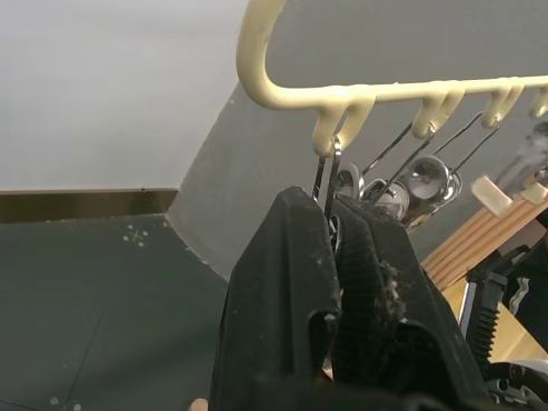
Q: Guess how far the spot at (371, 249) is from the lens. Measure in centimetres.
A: ~7.3 centimetres
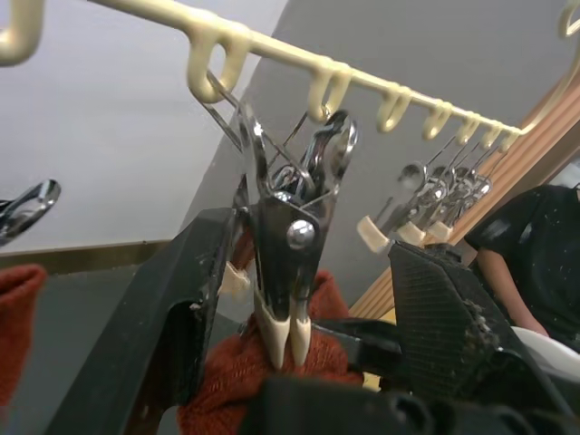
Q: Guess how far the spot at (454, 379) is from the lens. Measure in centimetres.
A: ~6.8 centimetres
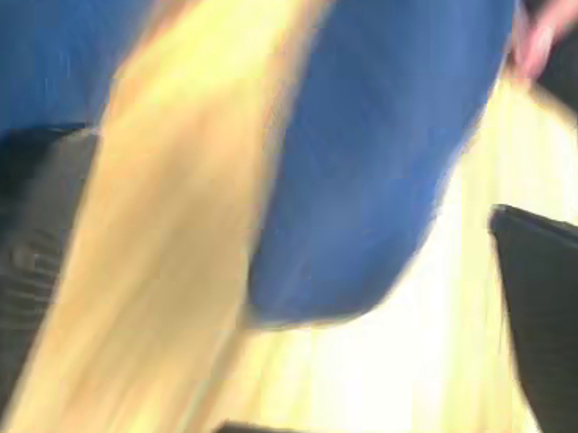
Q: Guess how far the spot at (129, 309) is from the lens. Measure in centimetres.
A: ~26.0 centimetres
